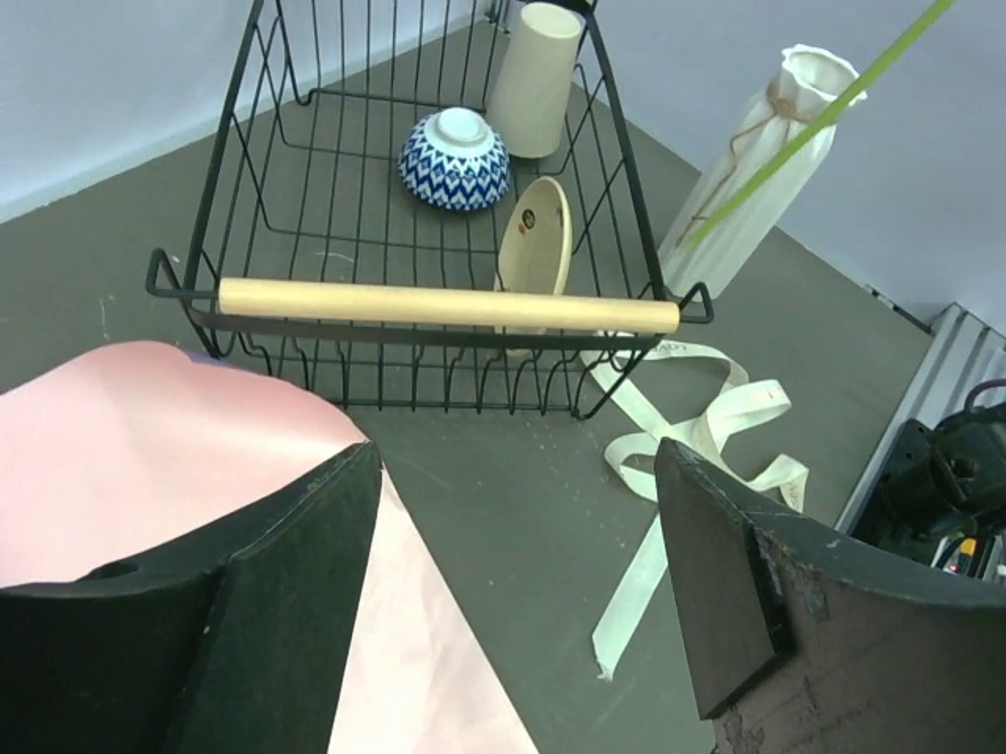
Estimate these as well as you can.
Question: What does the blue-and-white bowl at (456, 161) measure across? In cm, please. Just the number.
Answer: 10.7

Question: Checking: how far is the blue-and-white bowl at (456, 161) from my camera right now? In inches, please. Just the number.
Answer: 23.0

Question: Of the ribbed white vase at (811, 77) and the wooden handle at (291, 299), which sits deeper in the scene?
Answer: ribbed white vase

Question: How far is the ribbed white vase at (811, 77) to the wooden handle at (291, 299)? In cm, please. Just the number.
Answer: 42.3

